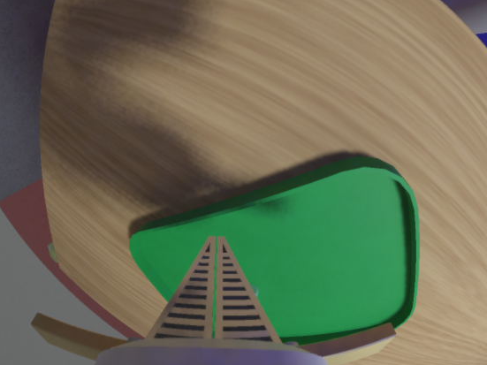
the tray at (306, 248) left-right offset from the jaws ... Right 2.1 in
the point at (89, 232) lateral position vs fingertips ... Left 5.6 in
hand move to the point at (276, 87) ... Right 1.1 in, up 2.6 in, forward 1.0 in
